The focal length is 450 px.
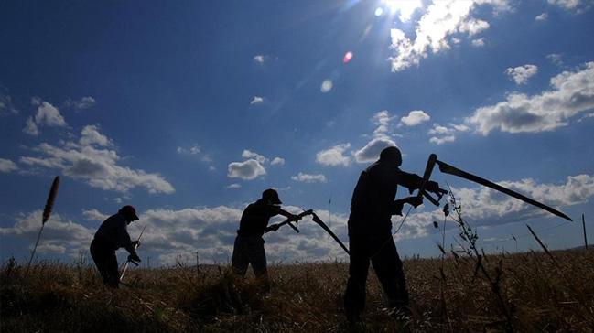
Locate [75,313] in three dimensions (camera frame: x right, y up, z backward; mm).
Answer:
(-2537, -1683, -5176)

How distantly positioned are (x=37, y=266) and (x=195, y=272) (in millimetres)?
2902

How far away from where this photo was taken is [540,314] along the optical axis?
2754mm

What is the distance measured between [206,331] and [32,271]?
4915 mm

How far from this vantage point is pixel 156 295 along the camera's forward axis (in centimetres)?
591

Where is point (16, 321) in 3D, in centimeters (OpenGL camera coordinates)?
(-312, -172, -502)

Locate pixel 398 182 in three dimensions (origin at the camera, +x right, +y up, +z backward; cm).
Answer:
(120, -19, -533)

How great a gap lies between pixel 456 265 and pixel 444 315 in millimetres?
884

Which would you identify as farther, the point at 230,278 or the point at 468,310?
the point at 230,278

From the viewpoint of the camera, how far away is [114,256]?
28.1 feet

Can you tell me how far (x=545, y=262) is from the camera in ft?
17.2

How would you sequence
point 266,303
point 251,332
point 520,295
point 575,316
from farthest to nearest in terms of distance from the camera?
point 266,303 → point 251,332 → point 520,295 → point 575,316

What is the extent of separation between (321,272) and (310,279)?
183 inches

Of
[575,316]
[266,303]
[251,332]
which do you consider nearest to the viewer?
[575,316]

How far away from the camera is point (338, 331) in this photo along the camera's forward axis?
389 centimetres

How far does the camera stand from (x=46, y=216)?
5484 millimetres

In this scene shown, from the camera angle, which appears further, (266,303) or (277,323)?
(266,303)

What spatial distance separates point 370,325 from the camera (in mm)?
3838

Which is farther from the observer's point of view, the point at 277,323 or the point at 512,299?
the point at 277,323

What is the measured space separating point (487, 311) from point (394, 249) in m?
1.98

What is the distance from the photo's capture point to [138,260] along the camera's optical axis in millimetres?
8406

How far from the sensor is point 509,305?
2809mm

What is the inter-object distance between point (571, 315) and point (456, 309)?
0.69 m
